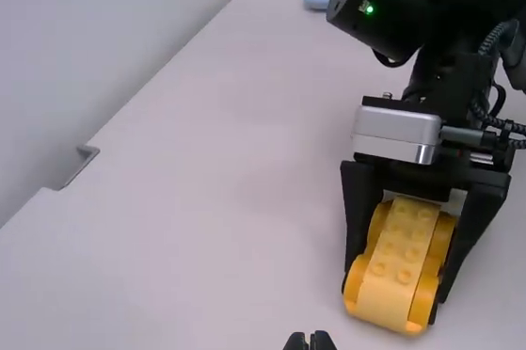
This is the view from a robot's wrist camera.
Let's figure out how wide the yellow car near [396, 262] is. Around 51 mm, I'd say.
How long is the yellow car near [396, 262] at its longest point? 89 mm or so.
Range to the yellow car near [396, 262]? It's roughly 231 mm from the lens.
